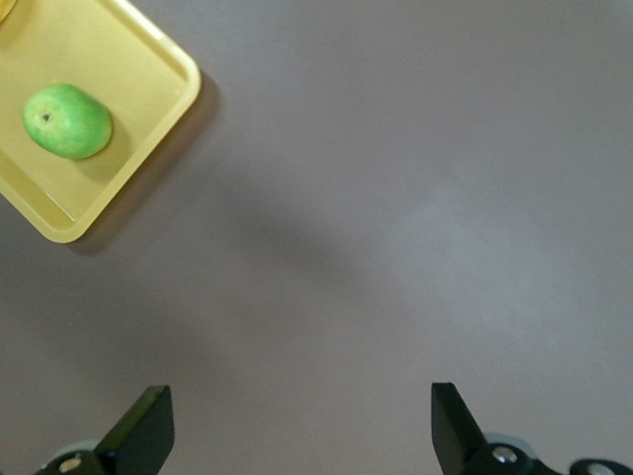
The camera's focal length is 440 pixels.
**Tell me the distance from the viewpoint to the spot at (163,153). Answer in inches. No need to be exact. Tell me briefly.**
Close to 20 inches.

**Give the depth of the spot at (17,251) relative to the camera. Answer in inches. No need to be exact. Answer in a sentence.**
It's roughly 21 inches from the lens.

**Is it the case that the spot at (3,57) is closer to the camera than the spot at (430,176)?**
No

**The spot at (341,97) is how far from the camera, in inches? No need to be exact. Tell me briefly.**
Depth: 19 inches.

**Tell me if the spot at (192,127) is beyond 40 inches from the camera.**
No

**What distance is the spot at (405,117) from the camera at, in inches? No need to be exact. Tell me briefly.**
About 18 inches.

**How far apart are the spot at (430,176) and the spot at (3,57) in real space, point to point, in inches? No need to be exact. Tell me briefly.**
Looks like 21 inches.

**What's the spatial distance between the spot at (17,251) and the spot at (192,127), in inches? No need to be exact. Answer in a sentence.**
It comes to 11 inches.

